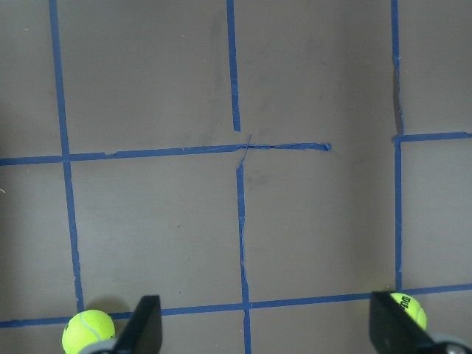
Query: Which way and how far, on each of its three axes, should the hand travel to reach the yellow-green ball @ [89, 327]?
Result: Left by 8.3 inches, down by 6.7 inches, forward by 10.8 inches
